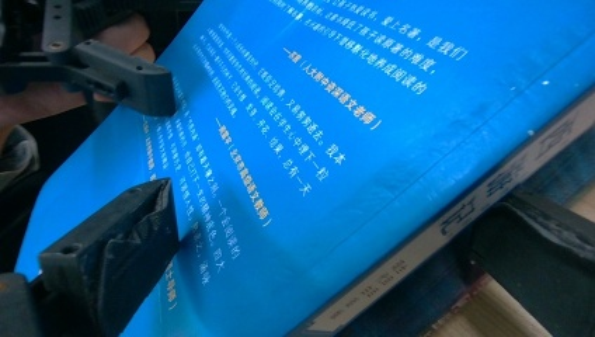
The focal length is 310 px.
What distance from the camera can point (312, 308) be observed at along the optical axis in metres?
0.063

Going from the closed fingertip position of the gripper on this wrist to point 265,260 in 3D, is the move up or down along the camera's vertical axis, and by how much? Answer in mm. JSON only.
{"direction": "down", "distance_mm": 18}

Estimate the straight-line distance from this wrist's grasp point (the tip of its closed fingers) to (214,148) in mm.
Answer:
43

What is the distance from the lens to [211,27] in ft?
0.537

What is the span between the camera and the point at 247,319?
0.075m

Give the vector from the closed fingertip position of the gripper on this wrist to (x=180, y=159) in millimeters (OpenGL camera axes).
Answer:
(-56, 10, -12)

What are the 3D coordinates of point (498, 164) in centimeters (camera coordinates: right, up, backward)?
(4.3, 0.1, -6.5)

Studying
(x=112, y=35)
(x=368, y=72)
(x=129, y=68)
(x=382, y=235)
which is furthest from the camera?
(x=112, y=35)

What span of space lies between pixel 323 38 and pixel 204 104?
0.192 ft

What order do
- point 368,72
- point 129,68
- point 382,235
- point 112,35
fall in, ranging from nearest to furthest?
1. point 382,235
2. point 368,72
3. point 129,68
4. point 112,35

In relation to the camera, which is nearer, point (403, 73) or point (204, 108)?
point (403, 73)

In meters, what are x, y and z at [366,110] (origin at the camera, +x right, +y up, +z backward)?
(0.020, 0.016, -0.085)

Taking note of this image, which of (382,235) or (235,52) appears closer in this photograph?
(382,235)

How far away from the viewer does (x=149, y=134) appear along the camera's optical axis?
15.1 centimetres

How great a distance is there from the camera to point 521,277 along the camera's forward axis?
68 millimetres

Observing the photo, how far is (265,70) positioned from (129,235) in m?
0.068

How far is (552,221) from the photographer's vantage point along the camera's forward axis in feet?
0.205

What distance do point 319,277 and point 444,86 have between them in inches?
2.19

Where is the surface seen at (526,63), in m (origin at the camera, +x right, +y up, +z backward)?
(0.052, 0.024, -0.068)

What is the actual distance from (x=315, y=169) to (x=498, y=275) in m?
0.053

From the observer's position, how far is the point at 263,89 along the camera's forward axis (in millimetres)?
115

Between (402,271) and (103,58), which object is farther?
(103,58)

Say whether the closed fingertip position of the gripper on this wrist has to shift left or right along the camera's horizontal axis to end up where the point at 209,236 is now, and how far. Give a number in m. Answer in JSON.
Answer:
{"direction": "left", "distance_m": 0.034}

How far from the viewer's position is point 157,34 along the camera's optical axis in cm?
18.8

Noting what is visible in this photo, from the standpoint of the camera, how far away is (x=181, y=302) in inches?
3.40

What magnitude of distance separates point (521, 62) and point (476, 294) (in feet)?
0.327

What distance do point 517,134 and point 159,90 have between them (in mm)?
124
